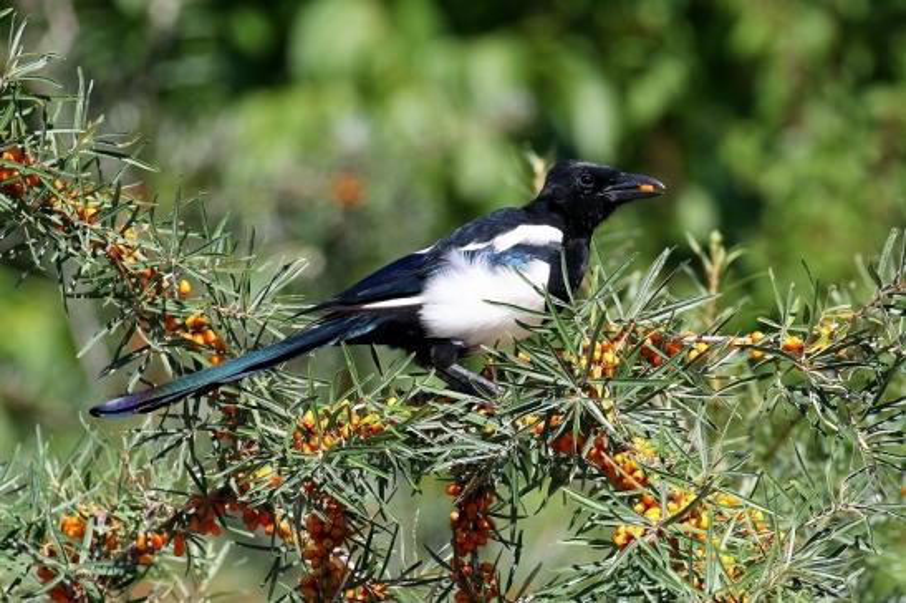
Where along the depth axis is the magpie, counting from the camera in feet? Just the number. 5.7
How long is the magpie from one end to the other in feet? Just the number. 1.5
